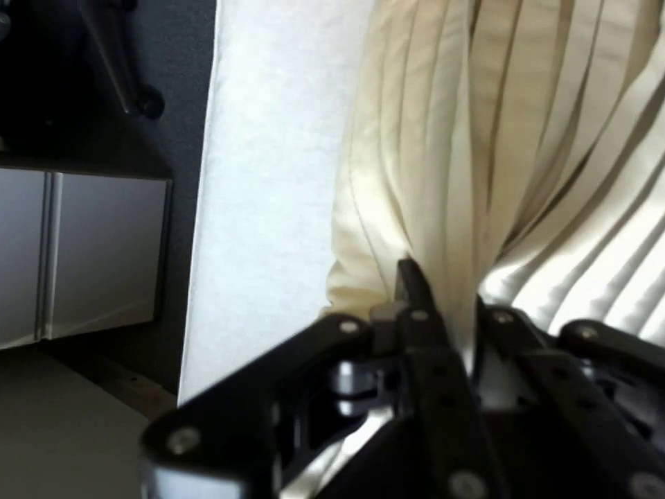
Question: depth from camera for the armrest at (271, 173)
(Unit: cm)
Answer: ~46.6 centimeters.

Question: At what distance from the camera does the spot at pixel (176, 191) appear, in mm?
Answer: ~1234 millimeters.

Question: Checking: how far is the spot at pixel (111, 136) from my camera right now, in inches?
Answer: ~54.1 inches.

